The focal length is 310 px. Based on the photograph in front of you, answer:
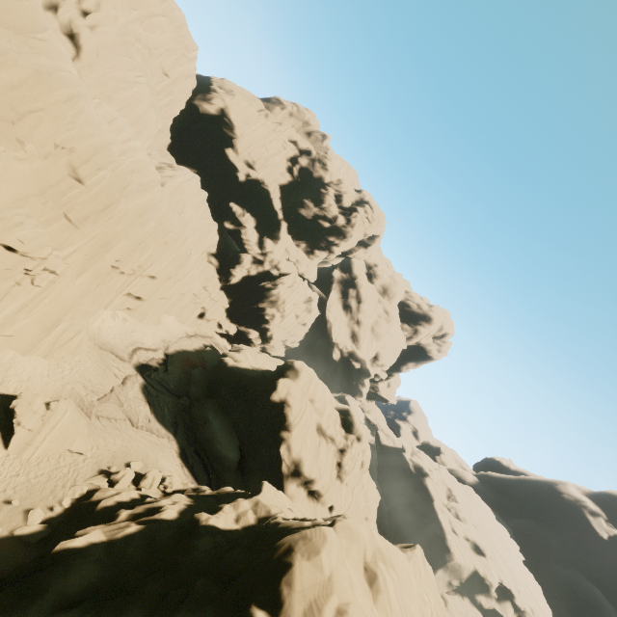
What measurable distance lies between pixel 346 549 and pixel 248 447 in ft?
67.1

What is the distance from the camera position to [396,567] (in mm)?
11719

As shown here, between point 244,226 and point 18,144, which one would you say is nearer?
point 18,144

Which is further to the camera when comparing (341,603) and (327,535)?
(327,535)

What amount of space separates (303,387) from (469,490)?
5411 cm

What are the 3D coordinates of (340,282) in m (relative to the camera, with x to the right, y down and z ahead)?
(8.14, -6.44, 77.75)

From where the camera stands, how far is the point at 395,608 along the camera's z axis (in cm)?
1038

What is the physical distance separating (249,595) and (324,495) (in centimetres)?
1910

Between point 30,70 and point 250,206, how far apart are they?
3651 cm

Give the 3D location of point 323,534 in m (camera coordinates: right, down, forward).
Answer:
(0.55, 8.27, 11.28)

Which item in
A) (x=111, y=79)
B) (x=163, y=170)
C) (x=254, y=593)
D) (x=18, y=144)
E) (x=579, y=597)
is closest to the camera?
(x=254, y=593)

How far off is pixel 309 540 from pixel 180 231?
31272 millimetres

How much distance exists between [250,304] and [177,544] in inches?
1644

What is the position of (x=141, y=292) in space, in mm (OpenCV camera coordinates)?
(-16876, -1605, 31125)

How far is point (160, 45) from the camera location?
38.1m

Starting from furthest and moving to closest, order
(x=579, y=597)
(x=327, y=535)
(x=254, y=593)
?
(x=579, y=597) > (x=327, y=535) > (x=254, y=593)

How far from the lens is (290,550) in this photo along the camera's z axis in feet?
34.8

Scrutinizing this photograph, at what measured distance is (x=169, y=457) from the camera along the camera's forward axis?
917 inches

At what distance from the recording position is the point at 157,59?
3891cm

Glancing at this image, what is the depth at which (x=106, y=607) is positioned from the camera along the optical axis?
937cm

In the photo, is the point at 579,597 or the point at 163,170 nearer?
the point at 163,170

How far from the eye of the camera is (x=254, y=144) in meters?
52.0

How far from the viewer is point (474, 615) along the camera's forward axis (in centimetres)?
4028
